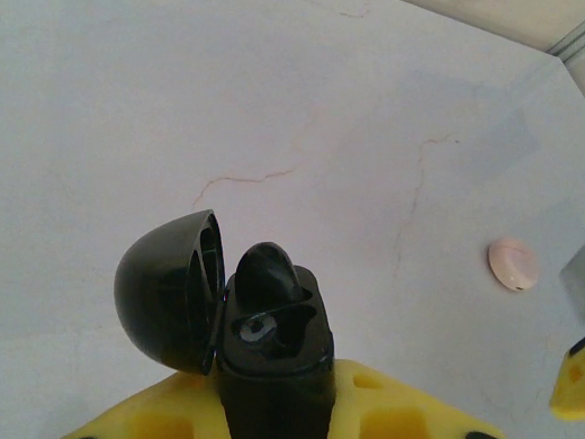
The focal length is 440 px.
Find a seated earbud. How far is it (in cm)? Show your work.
Position in the image: (272, 272)
Edges: (253, 246), (273, 307)
Size in the image = sqrt((273 - 253)^2 + (307 - 246)^2) = 64 px
Actual size ≈ 1.3 cm
Depth = focal length * actual size / size in the image = 440 * 1.3 / 64 = 8.9 cm
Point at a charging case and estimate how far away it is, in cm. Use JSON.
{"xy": [277, 342], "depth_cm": 7.9}
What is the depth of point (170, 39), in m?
0.342
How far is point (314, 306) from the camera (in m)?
0.086
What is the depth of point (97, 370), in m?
0.214
